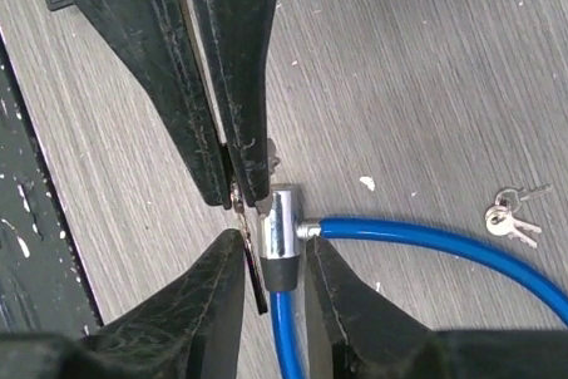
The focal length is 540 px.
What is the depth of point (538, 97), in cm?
30.6
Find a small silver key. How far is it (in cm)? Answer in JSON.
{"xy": [508, 225], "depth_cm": 31.2}
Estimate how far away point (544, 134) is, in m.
0.307
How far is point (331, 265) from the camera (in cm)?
11.6
